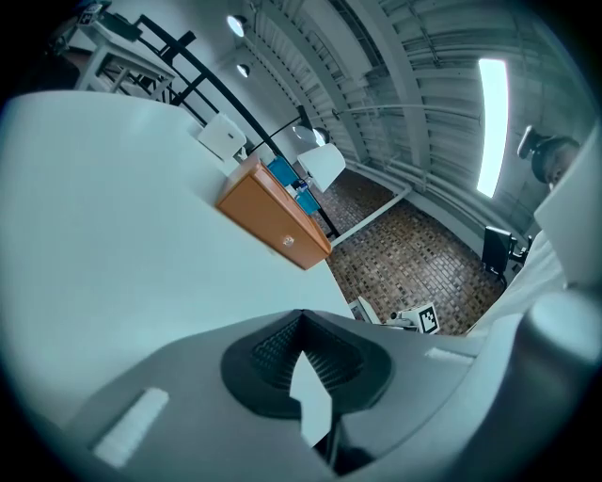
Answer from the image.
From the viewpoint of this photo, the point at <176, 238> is 10 cm away.
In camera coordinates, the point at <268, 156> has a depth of 104 cm.
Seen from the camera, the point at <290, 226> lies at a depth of 24 cm.
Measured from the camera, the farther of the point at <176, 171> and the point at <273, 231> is the point at <273, 231>.
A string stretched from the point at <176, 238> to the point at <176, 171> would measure 11 cm.
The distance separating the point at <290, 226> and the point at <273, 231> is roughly 3 cm.
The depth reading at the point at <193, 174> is 17 cm.
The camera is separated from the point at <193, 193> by 15 cm.
